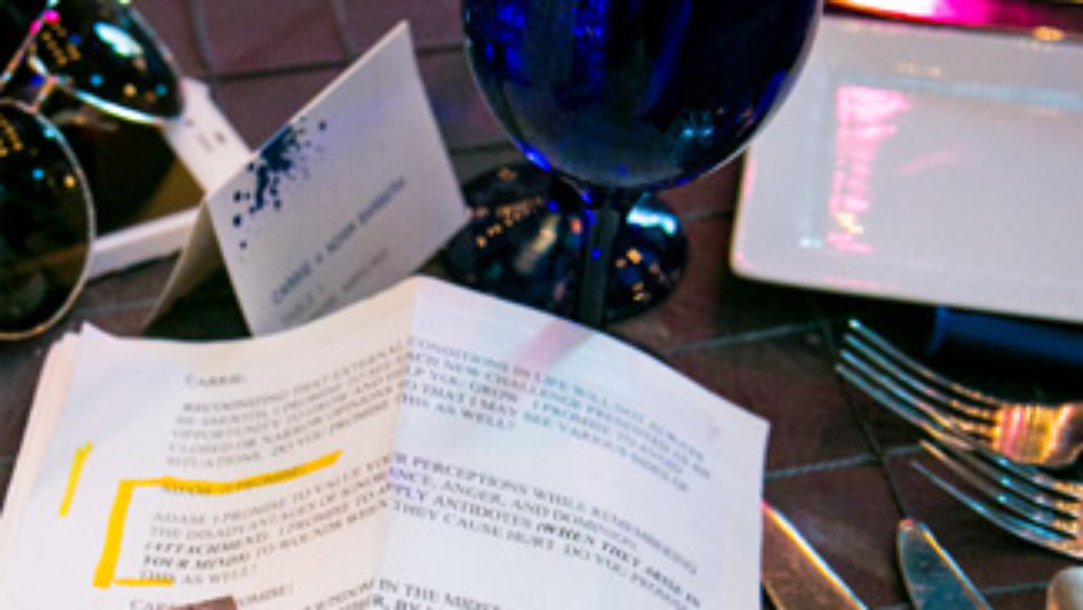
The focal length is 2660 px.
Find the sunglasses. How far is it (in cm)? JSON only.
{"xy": [34, 171], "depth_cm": 67.7}
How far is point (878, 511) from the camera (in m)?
0.648
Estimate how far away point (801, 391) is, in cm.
67.5
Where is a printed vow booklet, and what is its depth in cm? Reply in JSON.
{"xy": [418, 518], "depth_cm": 59.8}
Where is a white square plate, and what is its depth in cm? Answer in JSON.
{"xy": [984, 178], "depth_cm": 70.5}
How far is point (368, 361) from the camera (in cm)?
63.6
